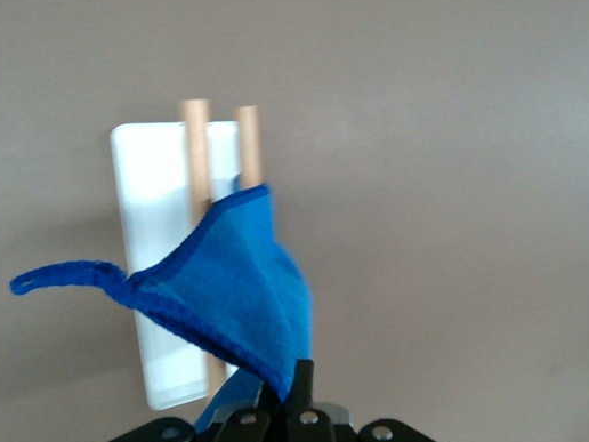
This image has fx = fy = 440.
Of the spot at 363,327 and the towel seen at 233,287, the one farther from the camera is the spot at 363,327.
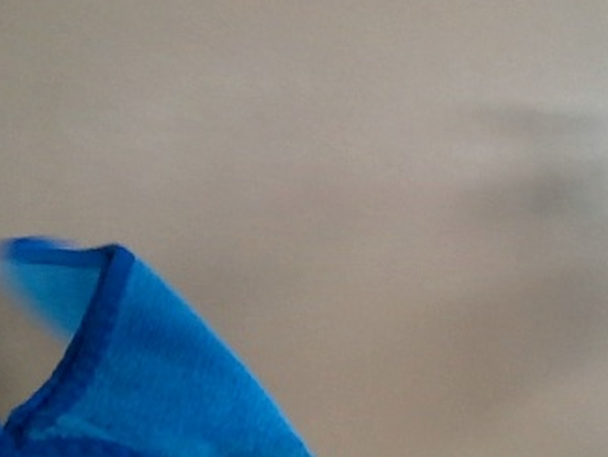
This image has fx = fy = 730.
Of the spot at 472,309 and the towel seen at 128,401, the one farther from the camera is the spot at 472,309.
